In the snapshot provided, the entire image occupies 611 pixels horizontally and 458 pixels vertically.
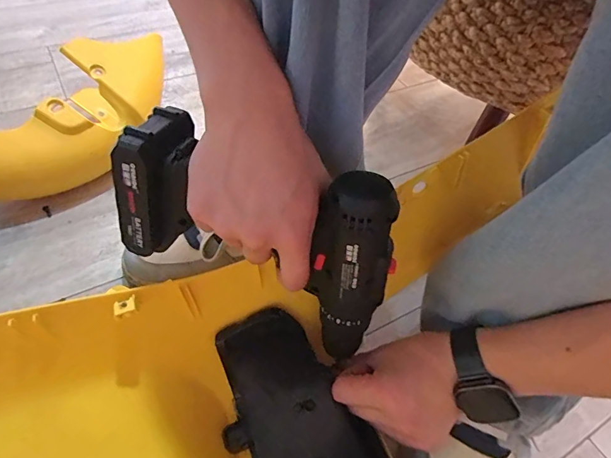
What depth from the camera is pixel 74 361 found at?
11.75 inches

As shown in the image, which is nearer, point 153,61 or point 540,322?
point 540,322

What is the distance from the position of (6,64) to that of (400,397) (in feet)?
2.89

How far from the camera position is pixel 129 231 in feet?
1.00

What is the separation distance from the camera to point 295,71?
0.27 m

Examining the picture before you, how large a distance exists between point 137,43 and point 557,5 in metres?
0.53

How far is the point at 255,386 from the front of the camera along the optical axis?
384mm

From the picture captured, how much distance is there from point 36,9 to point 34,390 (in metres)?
0.96

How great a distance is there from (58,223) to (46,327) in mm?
304

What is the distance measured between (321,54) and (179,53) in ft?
2.28

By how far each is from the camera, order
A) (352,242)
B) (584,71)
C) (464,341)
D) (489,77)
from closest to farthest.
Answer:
(584,71) < (352,242) < (464,341) < (489,77)

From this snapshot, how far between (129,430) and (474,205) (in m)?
0.36

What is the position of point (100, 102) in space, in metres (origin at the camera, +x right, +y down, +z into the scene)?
(-0.324, -0.200, 0.627)

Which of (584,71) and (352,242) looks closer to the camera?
(584,71)

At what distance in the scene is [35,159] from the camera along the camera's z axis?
19.33 inches

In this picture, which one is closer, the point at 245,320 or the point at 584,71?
the point at 584,71

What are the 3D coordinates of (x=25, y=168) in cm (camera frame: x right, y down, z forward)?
(-34.5, -7.5, 48.5)

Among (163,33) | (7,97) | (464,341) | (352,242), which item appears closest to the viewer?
(352,242)

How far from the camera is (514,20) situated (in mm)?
437

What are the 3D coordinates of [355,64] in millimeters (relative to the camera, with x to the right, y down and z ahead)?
(31, -105, 260)

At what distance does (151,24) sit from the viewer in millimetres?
915

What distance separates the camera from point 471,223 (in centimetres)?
39.7

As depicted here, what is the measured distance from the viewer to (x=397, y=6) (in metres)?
0.26
